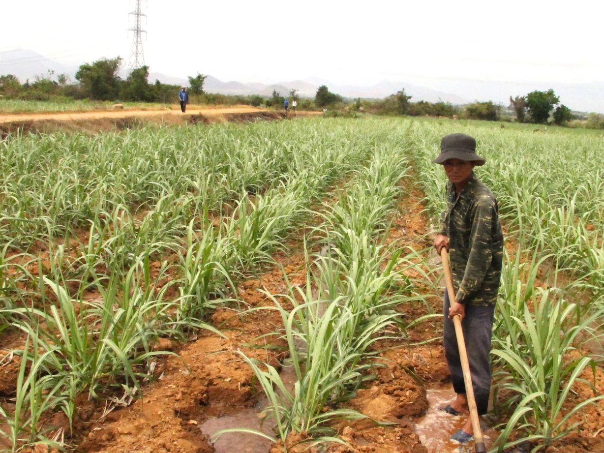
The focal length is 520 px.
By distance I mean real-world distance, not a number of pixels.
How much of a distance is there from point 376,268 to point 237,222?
57.8 inches

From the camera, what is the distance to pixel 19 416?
2547 mm

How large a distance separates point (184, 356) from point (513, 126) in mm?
38172

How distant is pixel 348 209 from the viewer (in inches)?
218

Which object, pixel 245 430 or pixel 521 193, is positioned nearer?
pixel 245 430

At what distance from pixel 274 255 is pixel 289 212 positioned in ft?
1.46

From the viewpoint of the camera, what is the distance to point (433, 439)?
8.45ft

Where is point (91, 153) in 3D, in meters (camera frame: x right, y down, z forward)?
(-2.72, -0.95, 7.03)

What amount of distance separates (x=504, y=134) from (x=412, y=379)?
17531 millimetres

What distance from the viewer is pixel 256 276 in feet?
14.2

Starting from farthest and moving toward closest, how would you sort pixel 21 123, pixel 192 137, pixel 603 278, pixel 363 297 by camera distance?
pixel 21 123 > pixel 192 137 > pixel 603 278 > pixel 363 297

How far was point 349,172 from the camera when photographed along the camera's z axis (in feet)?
30.2

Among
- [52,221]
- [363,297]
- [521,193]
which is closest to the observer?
[363,297]

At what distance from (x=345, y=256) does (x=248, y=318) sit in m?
0.85

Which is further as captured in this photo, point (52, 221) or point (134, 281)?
point (52, 221)

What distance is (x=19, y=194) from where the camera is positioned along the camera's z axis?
16.3 feet

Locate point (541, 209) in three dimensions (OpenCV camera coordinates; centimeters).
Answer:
(256, -18, 542)

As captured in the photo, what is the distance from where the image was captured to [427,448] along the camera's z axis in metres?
2.49

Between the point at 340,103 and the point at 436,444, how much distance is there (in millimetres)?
51639

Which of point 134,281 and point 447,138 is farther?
point 134,281

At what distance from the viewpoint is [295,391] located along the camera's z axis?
2.42 m

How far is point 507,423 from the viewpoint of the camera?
2.40 metres

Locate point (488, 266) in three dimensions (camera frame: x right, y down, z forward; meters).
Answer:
(0.88, 0.19, 2.42)
